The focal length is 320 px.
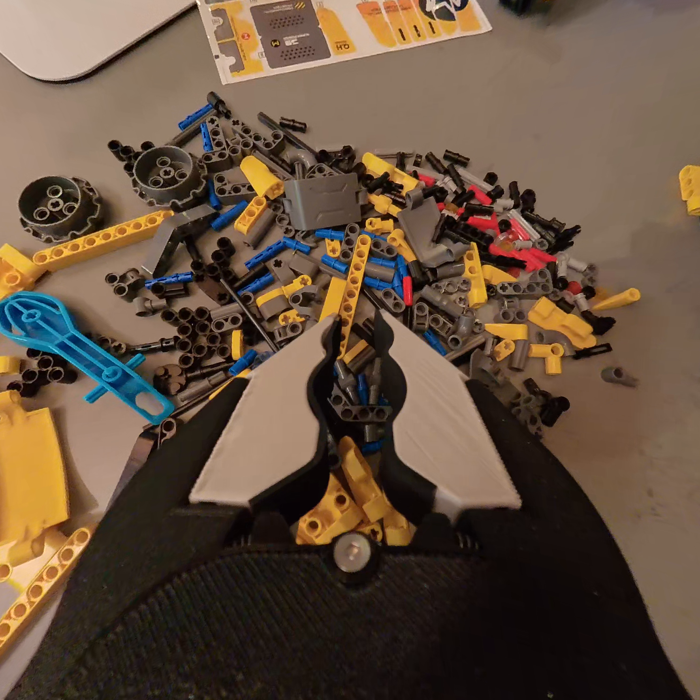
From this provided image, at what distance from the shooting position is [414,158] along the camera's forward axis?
0.19 metres

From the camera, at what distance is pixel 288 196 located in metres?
0.17

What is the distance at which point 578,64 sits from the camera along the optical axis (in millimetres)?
221

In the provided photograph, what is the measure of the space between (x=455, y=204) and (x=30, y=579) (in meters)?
0.27

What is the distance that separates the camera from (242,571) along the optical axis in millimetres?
50

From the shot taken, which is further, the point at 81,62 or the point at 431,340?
the point at 81,62

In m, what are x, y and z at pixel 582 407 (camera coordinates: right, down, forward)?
(0.122, 0.030, 0.165)

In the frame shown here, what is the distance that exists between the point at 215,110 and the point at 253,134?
33 mm

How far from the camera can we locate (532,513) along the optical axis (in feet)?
0.20

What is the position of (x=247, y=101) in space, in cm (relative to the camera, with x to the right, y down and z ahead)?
(-6.5, -15.6, 20.4)

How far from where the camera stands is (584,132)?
20.7 cm

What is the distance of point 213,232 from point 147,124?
0.09 meters

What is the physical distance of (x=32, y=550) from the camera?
0.410 feet

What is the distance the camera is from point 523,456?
0.07 meters

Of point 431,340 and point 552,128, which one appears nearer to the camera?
point 431,340

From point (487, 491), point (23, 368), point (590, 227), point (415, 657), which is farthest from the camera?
point (590, 227)

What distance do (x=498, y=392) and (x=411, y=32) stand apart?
0.25m

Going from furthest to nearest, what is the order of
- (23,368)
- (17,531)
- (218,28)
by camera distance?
(218,28) → (23,368) → (17,531)

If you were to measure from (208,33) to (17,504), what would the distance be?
0.29m

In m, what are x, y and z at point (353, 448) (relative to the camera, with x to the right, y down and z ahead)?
(0.002, 0.046, 0.147)

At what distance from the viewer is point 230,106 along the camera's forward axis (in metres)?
0.20

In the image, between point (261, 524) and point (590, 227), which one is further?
point (590, 227)
